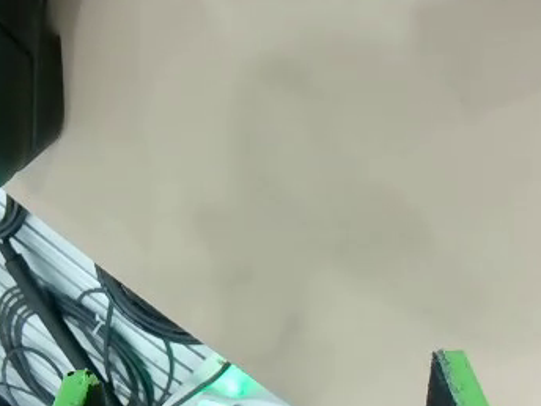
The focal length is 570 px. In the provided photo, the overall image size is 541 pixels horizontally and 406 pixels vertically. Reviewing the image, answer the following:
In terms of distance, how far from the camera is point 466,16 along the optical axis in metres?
0.226

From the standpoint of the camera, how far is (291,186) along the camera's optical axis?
292 mm

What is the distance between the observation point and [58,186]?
0.343 m

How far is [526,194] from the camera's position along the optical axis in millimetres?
253

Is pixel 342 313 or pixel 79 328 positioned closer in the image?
pixel 342 313

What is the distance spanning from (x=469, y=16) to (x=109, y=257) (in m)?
0.258

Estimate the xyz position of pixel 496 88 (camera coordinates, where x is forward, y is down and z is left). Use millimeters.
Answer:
(236, -52, -100)

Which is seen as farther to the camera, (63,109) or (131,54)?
(63,109)

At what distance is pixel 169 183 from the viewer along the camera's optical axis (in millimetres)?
315

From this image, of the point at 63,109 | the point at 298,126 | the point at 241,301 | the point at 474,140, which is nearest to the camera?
the point at 474,140

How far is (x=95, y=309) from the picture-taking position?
23.81 inches

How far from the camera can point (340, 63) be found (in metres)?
0.254

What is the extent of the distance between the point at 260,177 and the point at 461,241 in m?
0.108

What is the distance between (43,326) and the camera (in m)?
0.656

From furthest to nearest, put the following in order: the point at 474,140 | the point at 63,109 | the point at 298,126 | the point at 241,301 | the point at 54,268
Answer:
the point at 54,268 > the point at 241,301 > the point at 63,109 > the point at 298,126 > the point at 474,140

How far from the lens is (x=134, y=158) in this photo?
31.4 cm

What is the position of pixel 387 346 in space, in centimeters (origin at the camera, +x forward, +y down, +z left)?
(32.1, 8.3, -6.9)

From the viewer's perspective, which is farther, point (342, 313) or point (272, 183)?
point (342, 313)

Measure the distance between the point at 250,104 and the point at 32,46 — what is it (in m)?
0.111

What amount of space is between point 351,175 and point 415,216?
3.8 cm

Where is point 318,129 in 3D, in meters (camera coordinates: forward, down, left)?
(0.273, -0.035, -0.023)

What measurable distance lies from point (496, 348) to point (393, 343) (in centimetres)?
6.0

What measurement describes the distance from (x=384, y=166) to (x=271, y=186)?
0.061m
